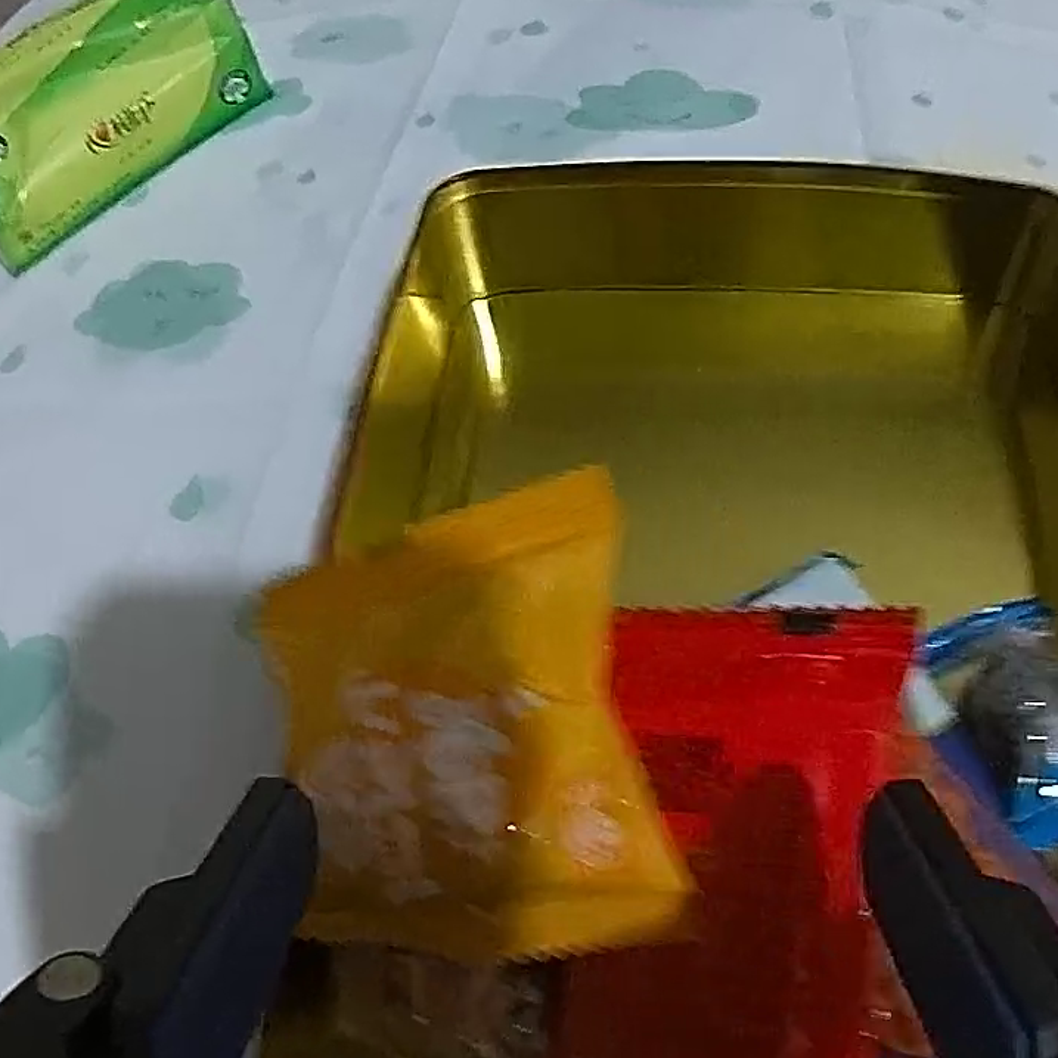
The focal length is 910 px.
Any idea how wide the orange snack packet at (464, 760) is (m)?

About 0.049 m.

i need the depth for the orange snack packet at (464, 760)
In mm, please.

Maybe 130 mm.

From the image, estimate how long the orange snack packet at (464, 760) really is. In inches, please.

I'd guess 2.9 in.

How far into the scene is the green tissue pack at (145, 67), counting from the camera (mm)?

292 mm from the camera.

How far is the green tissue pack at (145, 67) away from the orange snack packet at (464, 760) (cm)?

They're about 31.8 cm apart.

